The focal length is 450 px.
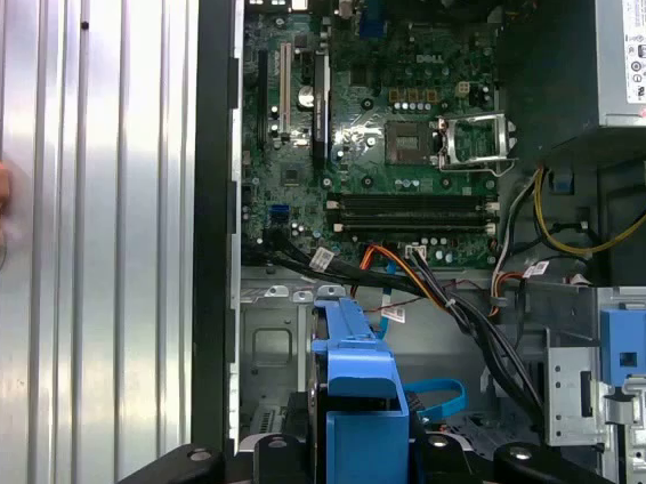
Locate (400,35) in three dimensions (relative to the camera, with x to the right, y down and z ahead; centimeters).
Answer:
(7.5, -20.0, 43.7)

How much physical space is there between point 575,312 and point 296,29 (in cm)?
34.5

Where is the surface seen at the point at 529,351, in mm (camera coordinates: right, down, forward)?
(198, 105, 434)

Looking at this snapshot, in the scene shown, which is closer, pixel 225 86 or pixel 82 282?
pixel 225 86

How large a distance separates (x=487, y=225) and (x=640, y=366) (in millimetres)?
174

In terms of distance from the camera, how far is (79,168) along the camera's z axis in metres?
0.43

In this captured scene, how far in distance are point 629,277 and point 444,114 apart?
0.22 m

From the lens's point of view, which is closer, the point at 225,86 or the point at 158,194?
the point at 225,86

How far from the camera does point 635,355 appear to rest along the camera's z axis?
0.28 metres

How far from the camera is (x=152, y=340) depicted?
0.43 m

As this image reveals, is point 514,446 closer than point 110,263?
Yes

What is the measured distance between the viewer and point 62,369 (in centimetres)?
42.2

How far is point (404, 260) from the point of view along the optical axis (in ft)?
1.24

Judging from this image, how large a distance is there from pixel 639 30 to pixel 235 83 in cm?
26.9

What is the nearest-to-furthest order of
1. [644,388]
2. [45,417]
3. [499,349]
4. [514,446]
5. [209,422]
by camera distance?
[514,446] → [209,422] → [644,388] → [499,349] → [45,417]

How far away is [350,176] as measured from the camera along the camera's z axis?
0.43m

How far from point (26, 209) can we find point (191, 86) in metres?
0.20

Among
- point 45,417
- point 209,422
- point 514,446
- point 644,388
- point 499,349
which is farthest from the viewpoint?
point 45,417

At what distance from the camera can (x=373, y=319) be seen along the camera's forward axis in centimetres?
37.7

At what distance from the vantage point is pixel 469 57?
1.440 feet

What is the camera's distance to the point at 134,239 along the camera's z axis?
432mm

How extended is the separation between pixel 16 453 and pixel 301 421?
0.42 m

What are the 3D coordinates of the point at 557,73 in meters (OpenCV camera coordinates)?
(0.179, -0.129, 0.342)
